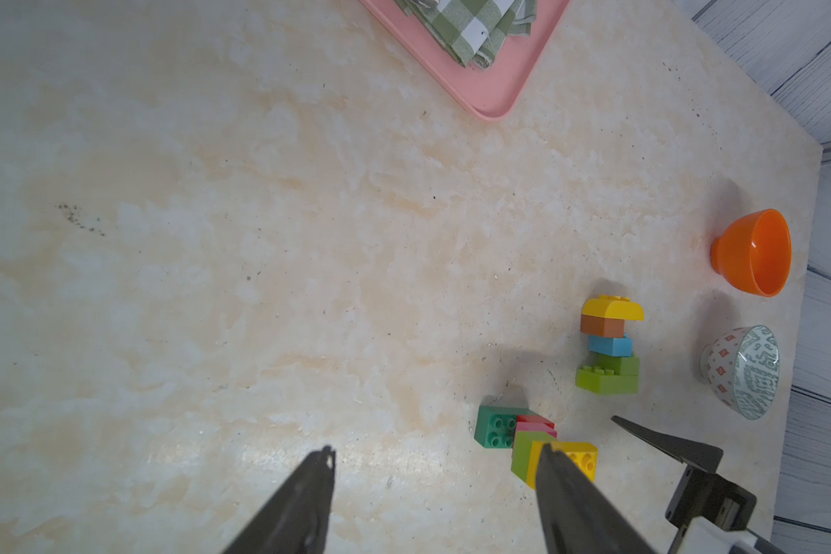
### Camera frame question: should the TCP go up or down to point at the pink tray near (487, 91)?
Up

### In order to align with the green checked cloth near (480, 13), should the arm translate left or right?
Right

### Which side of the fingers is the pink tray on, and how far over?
Right by 5.8cm

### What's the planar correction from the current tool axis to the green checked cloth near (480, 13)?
Right by 4.8cm; up by 14.5cm

